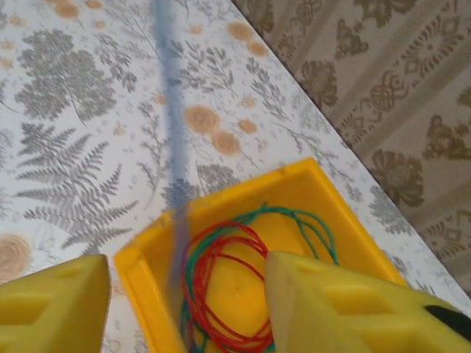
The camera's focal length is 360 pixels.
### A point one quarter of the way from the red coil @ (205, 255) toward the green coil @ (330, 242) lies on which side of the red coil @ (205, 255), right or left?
right

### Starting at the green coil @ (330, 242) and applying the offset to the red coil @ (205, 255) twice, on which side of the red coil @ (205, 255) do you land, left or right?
left

